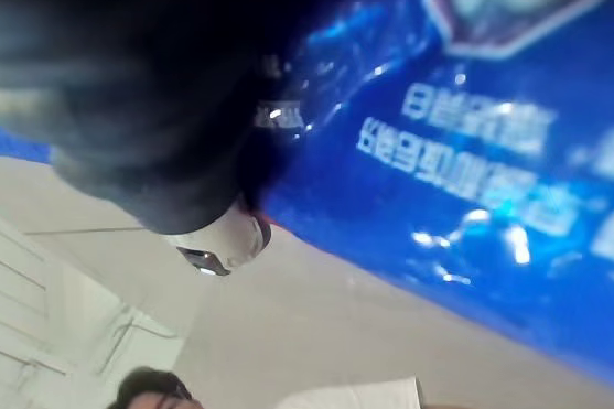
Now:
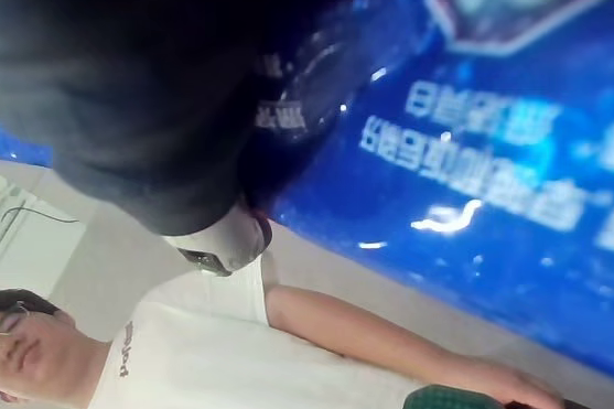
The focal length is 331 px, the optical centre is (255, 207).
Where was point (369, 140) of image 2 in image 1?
moved
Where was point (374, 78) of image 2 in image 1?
moved
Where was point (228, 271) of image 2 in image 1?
on the gripper
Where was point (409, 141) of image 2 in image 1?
moved
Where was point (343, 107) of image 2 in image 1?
moved
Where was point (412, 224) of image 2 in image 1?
moved
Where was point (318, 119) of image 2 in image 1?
moved
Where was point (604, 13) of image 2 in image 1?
on the gripper
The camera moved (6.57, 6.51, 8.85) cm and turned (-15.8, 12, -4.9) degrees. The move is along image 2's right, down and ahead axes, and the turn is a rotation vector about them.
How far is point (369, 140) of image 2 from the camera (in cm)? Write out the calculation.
In image 1: it moved, so can't triangulate
Estimated depth ≈ 8.7 cm
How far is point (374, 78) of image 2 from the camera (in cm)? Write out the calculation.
In image 1: it moved, so can't triangulate
Estimated depth ≈ 8.3 cm
